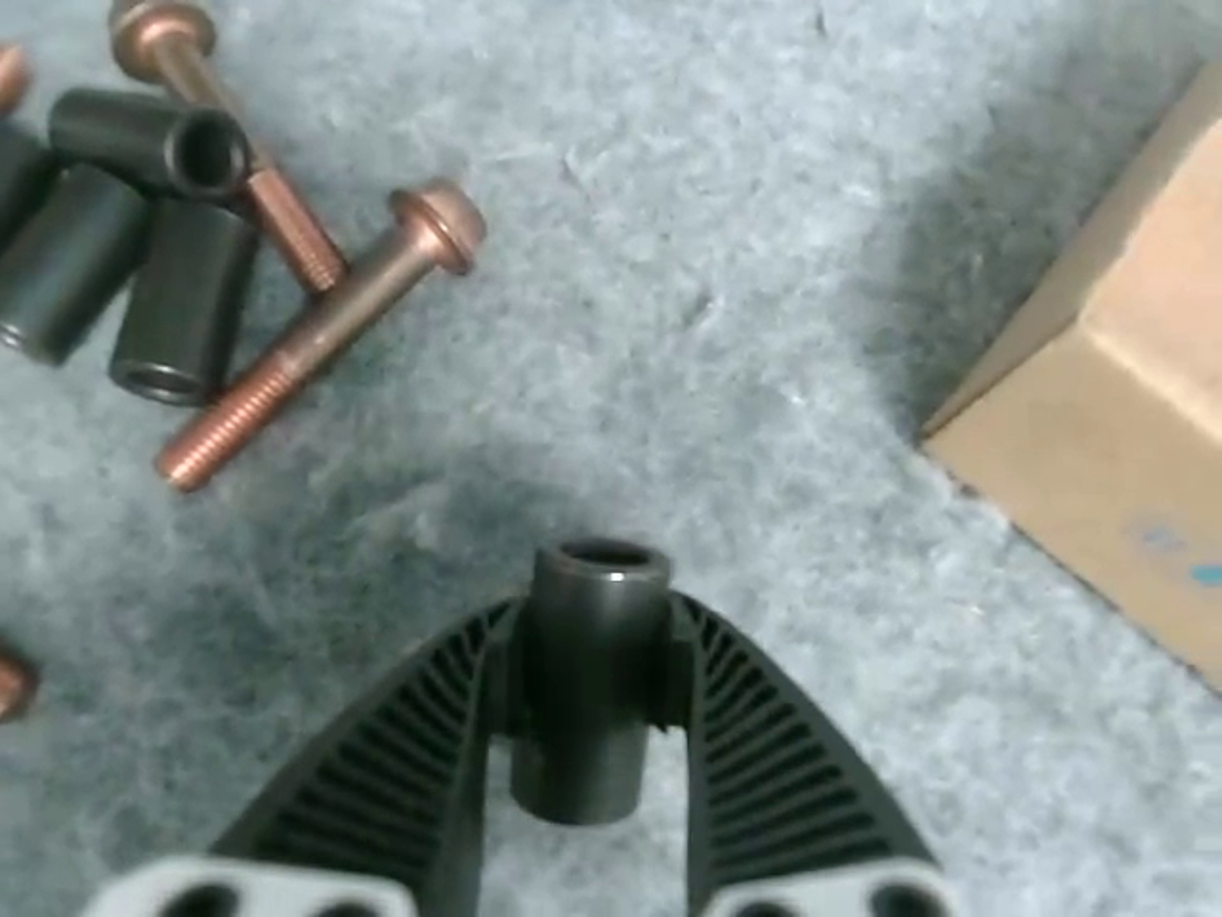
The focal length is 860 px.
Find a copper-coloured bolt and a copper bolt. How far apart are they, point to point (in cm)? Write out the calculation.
Copper-coloured bolt: pixel (440, 224), depth ≈ 16.3 cm
Copper bolt: pixel (14, 67), depth ≈ 17.2 cm
Difference across the image ≈ 9.5 cm
Depth difference = 17.2 − 16.3 = 0.9 cm
Total distance = √(difference across the image² + depth difference²) = √(9.5² + 0.9²) = 9.5 cm
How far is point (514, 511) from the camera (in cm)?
15.7
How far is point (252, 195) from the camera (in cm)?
16.5
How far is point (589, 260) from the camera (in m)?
0.18
